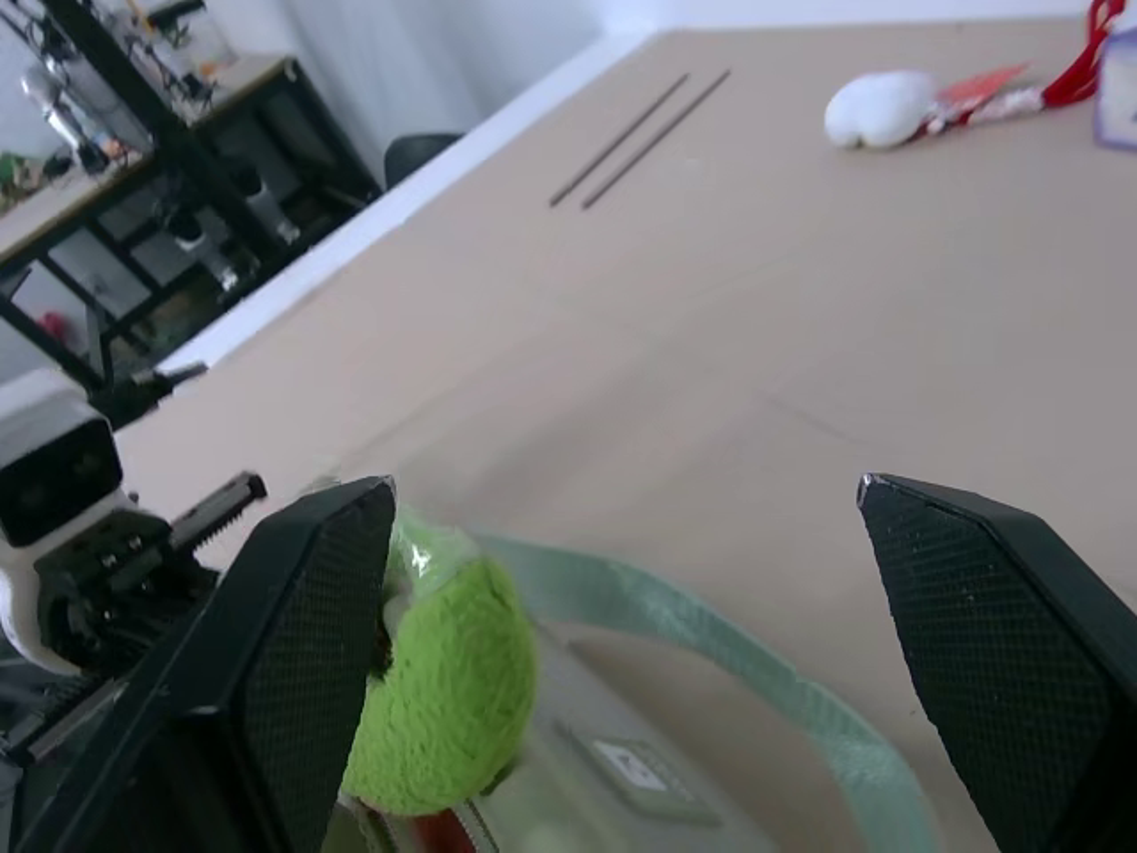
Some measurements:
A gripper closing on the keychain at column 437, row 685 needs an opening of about 24 millimetres.
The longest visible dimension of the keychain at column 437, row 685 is 43 millimetres.
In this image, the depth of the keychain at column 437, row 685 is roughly 104 millimetres.
